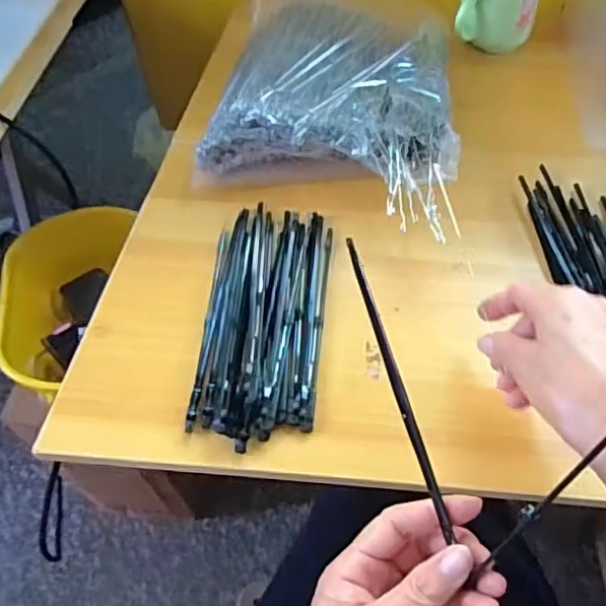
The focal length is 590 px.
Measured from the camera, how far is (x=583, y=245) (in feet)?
1.434

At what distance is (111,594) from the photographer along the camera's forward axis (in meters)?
0.829

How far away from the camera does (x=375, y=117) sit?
486mm

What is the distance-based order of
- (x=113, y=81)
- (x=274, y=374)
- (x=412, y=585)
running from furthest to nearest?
(x=113, y=81) > (x=274, y=374) > (x=412, y=585)

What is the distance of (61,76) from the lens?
4.990 feet

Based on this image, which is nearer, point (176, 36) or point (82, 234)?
point (82, 234)

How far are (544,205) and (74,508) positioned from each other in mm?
790

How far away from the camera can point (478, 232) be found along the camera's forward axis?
46.5 cm

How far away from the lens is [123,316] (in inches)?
17.81

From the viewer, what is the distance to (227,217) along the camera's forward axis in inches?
19.39

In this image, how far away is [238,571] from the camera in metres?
0.826

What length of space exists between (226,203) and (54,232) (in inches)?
12.43

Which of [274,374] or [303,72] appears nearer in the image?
[274,374]

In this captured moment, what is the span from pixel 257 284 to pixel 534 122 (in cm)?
33.1

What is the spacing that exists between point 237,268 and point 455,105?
0.961 feet

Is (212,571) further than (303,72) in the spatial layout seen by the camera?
Yes

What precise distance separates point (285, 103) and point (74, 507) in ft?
2.306

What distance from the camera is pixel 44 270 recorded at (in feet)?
2.337

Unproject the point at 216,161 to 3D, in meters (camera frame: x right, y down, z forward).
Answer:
(-0.068, -0.116, 0.513)

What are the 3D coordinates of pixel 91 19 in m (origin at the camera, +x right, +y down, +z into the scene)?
(-0.516, -0.709, 1.624)

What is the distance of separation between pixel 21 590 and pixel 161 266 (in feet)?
2.030

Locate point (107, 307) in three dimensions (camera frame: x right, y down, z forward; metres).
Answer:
(-0.139, 0.004, 0.458)

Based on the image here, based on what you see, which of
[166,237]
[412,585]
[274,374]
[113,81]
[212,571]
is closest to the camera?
[412,585]
